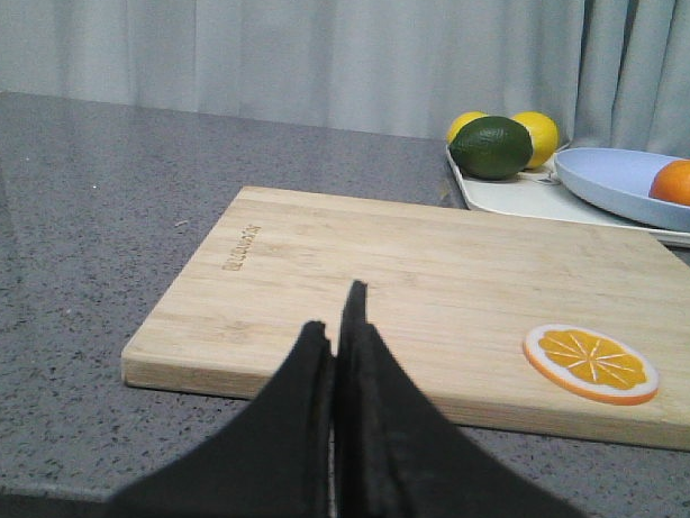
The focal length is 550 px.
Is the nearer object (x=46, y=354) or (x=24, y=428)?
(x=24, y=428)

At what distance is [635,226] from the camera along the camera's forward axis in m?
0.50

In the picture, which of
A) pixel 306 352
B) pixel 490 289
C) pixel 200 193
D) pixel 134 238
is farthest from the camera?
pixel 200 193

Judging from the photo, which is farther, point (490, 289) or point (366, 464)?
point (490, 289)

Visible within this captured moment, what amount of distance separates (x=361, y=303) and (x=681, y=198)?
17.42 inches

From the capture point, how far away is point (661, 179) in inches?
19.07

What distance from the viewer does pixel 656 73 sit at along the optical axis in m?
0.74

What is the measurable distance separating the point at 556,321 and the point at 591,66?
55.7 centimetres

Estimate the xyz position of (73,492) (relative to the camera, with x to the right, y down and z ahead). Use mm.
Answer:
(-91, 78, 189)

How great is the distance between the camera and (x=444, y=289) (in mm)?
317

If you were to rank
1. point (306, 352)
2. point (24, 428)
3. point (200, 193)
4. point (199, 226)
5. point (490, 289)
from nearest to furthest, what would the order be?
point (306, 352) < point (24, 428) < point (490, 289) < point (199, 226) < point (200, 193)

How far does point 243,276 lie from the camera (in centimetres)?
30.6

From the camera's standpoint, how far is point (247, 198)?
0.42 metres

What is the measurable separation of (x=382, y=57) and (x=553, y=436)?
1.968ft

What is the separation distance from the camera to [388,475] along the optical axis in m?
0.07

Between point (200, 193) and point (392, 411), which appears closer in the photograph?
point (392, 411)

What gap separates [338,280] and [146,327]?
0.352 feet

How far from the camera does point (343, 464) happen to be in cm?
9.9

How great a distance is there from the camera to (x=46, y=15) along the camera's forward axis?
2.353 feet

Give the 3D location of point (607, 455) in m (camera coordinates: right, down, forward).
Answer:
(0.108, 0.081, 0.233)

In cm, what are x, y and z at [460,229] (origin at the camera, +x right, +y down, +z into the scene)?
(8.5, -2.2, 40.7)

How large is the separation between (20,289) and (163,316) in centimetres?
9.9

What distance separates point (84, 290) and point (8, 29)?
1.998ft
